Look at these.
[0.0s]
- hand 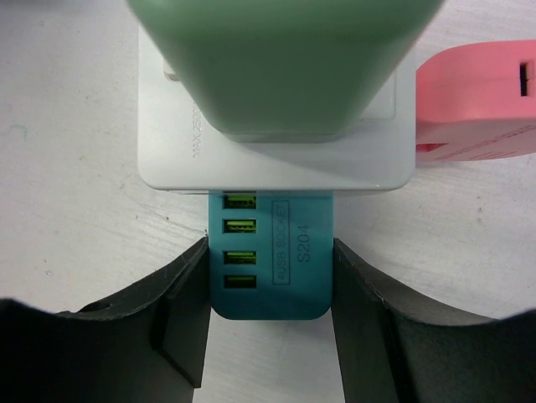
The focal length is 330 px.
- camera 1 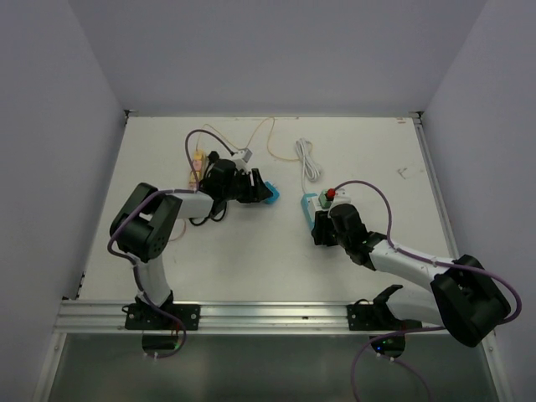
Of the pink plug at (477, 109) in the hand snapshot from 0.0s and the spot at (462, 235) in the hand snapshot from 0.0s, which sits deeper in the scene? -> The spot at (462, 235) in the hand snapshot from 0.0s is more distant.
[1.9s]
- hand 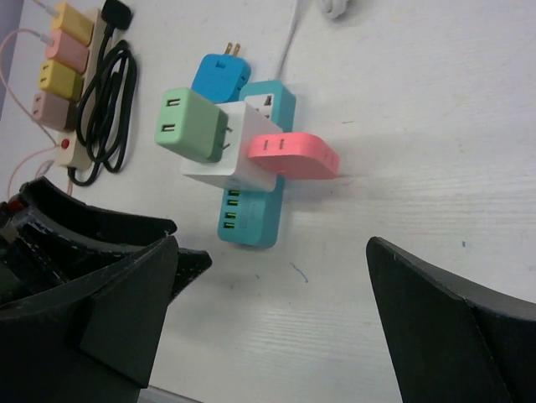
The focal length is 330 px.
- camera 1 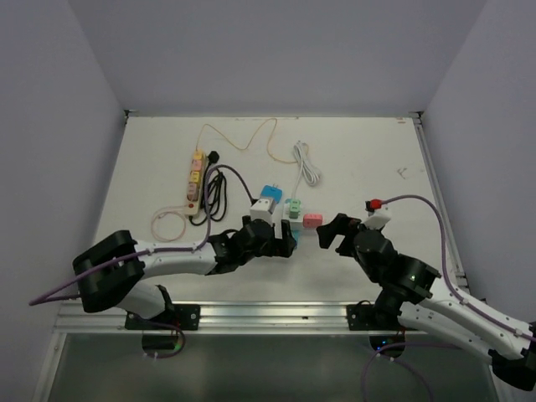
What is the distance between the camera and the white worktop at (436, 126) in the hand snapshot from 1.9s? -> Roughly 26.5 cm from the viewpoint.
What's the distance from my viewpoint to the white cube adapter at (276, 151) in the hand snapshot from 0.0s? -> 8.6 cm or so.
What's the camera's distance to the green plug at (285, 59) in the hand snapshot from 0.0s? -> It's about 4.5 cm away.
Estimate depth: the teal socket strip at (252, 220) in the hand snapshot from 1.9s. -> 29.5 cm from the camera.
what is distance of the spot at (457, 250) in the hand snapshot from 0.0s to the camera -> The spot at (457, 250) in the hand snapshot from 0.0s sits about 15.2 cm away.
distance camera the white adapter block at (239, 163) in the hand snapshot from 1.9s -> About 24.1 cm from the camera.
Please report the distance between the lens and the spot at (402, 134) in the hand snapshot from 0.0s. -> It's 8.4 cm away.
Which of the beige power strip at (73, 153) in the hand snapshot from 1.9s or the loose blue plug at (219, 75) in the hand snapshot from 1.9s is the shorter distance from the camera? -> Should be the loose blue plug.
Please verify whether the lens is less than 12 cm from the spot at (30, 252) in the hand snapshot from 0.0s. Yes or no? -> No
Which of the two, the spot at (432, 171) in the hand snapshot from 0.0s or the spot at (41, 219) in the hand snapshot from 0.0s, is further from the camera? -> The spot at (41, 219) in the hand snapshot from 0.0s is more distant.
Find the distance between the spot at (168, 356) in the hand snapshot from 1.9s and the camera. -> Depth: 35.3 cm.
